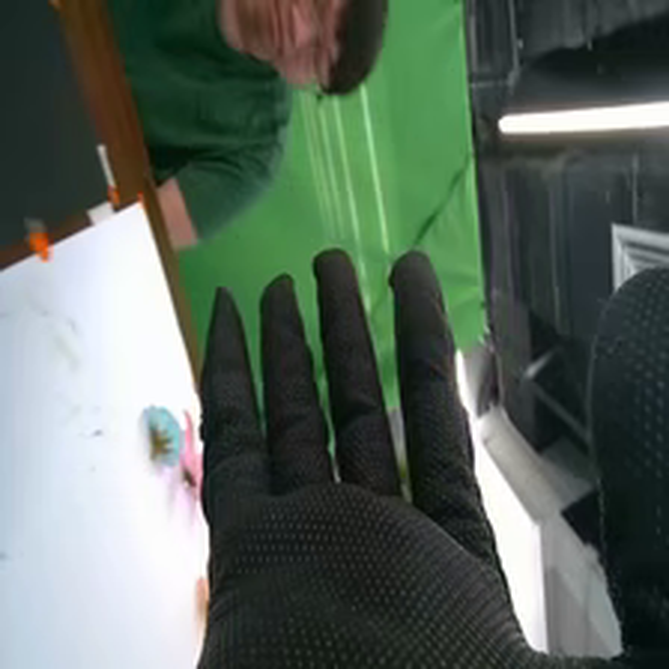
Guess how far point <67, 476> is from the lens. Round it.
0.2 m
Guess how far point <530, 335> is from the lens. Round it.
2.9 m
Guess how far point <52, 174> is from the lens. Round it.
0.3 m
Guess how far point <335, 183> is from the lens. Round it.
1.5 m
Guess how far point <503, 437> is from the lens. Round it.
3.4 m
